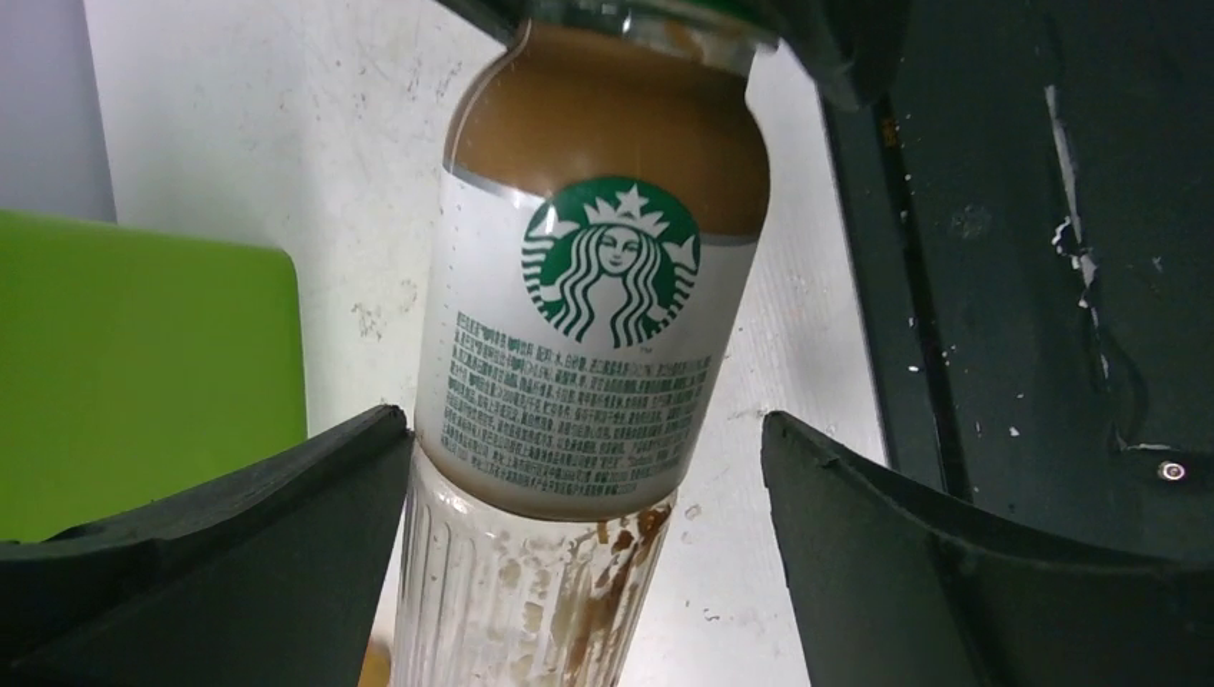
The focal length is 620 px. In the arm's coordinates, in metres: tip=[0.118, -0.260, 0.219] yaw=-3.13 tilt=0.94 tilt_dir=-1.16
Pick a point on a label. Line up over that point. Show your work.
Label: pixel (583, 296)
Going straight down, the gripper lands at: (778, 370)
Gap right in the picture ≈ 0.034 m (measured parallel to the ground, though from here the point appears left of the landing spot)
Gap up in the picture ≈ 0.027 m
Picture right, in the arm's axes = (cos(yaw), sin(yaw)) = (cos(-3.13), sin(-3.13)) = (-1.000, -0.012)
Picture up, in the arm's axes = (-sin(yaw), cos(yaw)) = (0.012, -1.000)
Move = gap right × picture right + gap up × picture up = 0.034 × (-1.000, -0.012) + 0.027 × (0.012, -1.000) = (-0.034, -0.027) m
Target = tip + move = (0.118, -0.260) + (-0.034, -0.027) = (0.084, -0.287) m
Distance to move = √((-0.034)² + (-0.027)²) = 0.043 m
Lined up before moving (within 0.02 m)? 0.043 ≥ 0.02, so no
